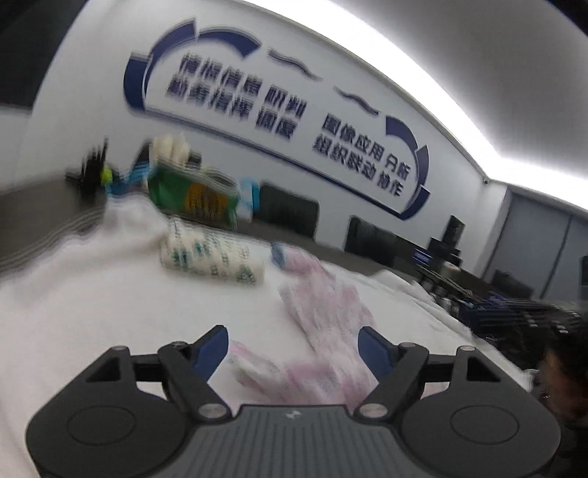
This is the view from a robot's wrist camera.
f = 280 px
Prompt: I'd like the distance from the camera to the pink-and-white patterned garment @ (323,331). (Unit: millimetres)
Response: It's about 398 millimetres away.

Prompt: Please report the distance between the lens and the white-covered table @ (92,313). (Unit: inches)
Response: Estimated at 9.3 inches.

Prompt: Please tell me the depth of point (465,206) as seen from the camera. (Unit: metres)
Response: I'd say 3.834 metres.

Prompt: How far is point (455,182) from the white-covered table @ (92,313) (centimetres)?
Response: It's about 453.8 centimetres.

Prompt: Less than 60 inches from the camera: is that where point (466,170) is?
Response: no

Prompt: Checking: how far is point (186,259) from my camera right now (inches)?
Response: 16.5 inches, roughly.

